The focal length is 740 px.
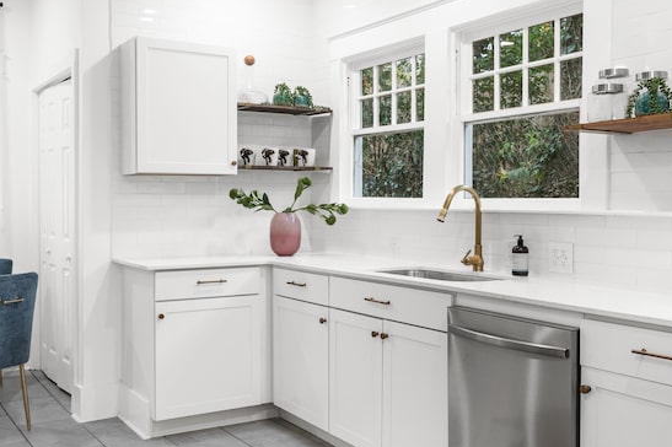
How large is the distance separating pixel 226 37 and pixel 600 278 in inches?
113

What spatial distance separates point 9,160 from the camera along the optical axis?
5541mm

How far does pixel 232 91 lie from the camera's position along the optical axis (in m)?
4.48

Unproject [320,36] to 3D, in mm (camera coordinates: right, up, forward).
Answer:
(-110, 1288, 5071)

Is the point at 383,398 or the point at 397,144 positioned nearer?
the point at 383,398

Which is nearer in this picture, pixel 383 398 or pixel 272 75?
pixel 383 398

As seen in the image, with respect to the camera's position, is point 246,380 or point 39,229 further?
point 39,229

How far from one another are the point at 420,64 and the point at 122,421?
8.97 feet

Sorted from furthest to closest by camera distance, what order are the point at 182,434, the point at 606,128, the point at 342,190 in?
the point at 342,190 > the point at 182,434 > the point at 606,128

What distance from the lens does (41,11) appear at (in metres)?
5.29

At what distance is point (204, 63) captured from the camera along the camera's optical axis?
4.39m

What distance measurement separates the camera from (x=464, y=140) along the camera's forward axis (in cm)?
404

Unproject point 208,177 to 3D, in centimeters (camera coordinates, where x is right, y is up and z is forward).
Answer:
(-82, 30, 476)

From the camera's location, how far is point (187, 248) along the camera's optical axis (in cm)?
470

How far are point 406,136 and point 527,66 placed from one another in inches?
40.0

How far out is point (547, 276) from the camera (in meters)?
3.42

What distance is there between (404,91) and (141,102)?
5.05 ft

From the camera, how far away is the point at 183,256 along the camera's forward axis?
15.3 ft

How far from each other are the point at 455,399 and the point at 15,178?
13.3 feet

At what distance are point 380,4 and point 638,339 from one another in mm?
2847

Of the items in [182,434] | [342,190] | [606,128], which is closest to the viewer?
[606,128]

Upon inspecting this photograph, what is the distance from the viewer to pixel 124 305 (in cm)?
447

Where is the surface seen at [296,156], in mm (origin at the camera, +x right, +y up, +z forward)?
(-259, 441, 4867)
